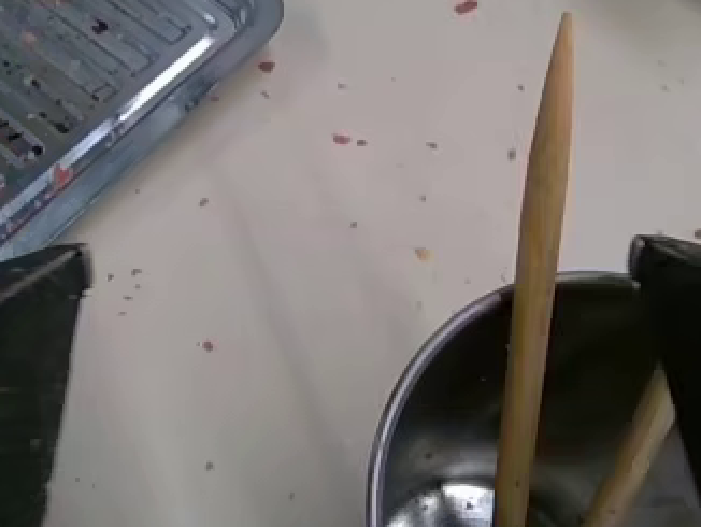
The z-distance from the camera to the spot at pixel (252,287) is 20.8 cm.
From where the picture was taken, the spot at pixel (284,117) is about 23.1 cm away.
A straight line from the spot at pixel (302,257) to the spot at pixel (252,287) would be 1.5 cm long.
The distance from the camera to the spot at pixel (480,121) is 23.6 cm.
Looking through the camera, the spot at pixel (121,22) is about 23.0 cm away.
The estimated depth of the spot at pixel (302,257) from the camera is 21.3 cm.
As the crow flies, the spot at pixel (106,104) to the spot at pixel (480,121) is 10.2 cm.
